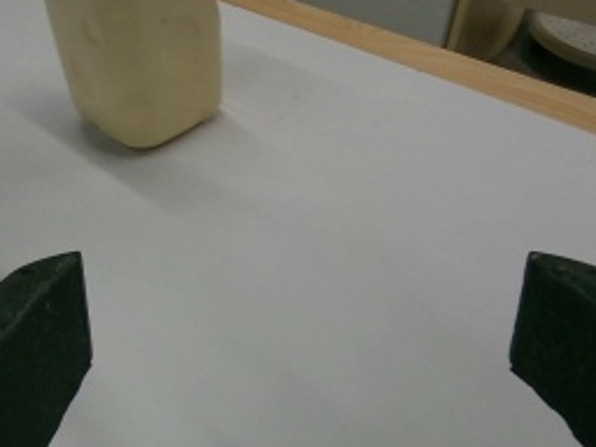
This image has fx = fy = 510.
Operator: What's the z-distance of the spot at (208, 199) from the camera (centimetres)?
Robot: Close to 28.9 centimetres.
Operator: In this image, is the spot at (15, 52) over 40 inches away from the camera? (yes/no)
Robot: No
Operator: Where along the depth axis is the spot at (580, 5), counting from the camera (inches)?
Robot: It's about 49.8 inches away.
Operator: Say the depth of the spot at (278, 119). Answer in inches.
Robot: Estimated at 13.9 inches.
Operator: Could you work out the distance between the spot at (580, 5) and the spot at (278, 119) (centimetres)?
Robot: Looks like 121.7 centimetres.
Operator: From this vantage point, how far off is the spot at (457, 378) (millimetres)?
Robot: Close to 214 millimetres.
